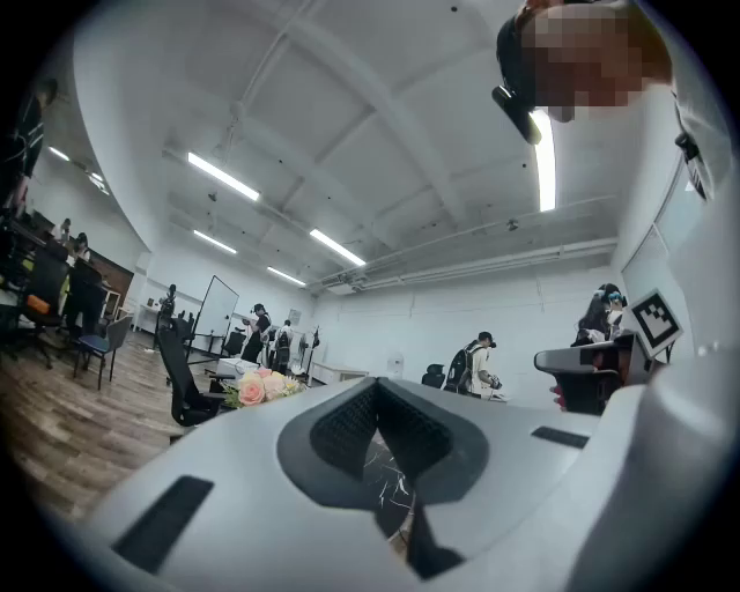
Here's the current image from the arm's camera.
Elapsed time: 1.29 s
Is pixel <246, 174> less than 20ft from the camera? Yes.
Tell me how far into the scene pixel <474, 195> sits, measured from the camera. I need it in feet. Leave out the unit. 8.0
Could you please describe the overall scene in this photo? The photo shows a large, bright indoor room with white walls, a wood-look floor and long ceiling lights, seen through a wide-angle lens. Several people are standing around the room among chairs, desks and a whiteboard. A pale grey gripper with dark jaws fills the foreground, and a person leans in at the upper right with their face blurred out.
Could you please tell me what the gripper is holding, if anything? Nothing.
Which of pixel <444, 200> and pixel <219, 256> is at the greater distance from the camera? pixel <219, 256>
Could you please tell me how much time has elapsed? 1.29 s
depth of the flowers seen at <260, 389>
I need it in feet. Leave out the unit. 0.8
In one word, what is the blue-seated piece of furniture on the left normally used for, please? Sitting
